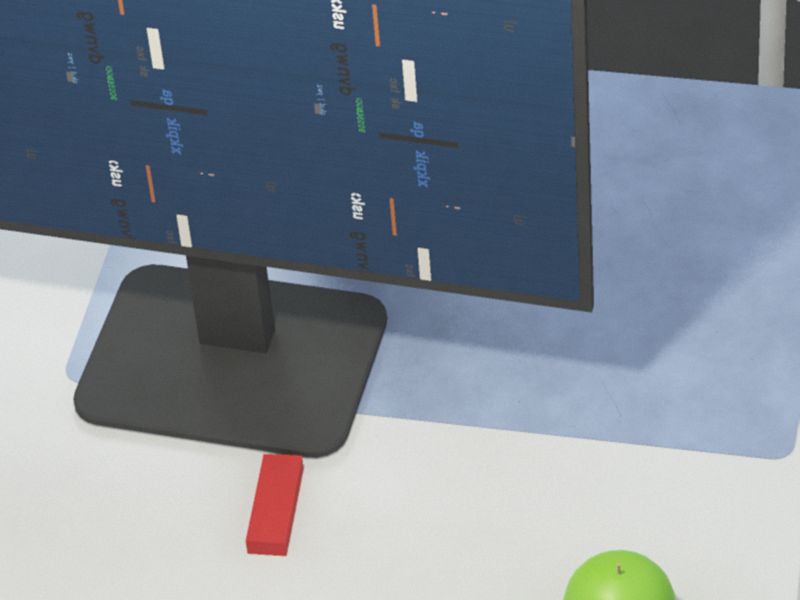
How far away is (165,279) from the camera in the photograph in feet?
8.288

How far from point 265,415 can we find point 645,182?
1.286 ft

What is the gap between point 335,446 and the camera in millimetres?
2396

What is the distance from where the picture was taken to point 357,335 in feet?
8.107

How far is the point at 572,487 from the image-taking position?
236.5cm

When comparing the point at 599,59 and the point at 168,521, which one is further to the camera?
the point at 599,59

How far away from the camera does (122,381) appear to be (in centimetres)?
245.3

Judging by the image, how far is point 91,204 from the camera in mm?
2372

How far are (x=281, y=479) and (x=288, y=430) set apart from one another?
5.3 cm

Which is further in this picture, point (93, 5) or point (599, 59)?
point (599, 59)

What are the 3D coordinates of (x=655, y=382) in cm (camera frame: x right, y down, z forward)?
(19.7, 6.4, 243.1)

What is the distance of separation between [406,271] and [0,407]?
0.353 metres

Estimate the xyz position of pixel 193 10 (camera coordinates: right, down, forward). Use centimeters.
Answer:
(-14.4, -20.2, 219.8)

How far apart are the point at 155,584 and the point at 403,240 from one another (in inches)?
12.31

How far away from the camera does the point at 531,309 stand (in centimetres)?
249.2

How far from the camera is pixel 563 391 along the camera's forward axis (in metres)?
2.431

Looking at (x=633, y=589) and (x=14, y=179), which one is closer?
(x=633, y=589)
